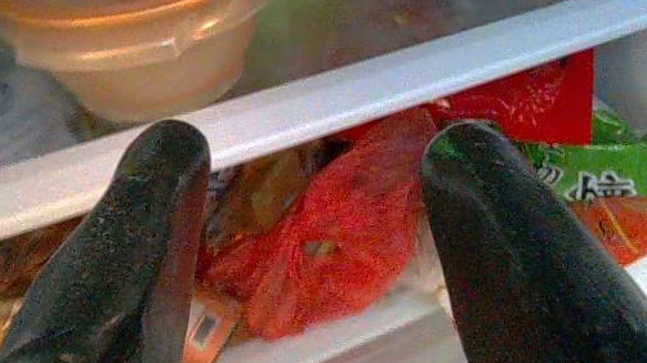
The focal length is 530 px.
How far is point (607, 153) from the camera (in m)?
0.333
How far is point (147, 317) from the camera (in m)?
0.060
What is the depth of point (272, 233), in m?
0.357
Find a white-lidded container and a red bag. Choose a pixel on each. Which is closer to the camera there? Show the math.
White-lidded container: pixel (135, 7), depth ≈ 20.3 cm
Red bag: pixel (356, 214), depth ≈ 33.5 cm
Depths: 20.3 < 33.5
Closer: white-lidded container
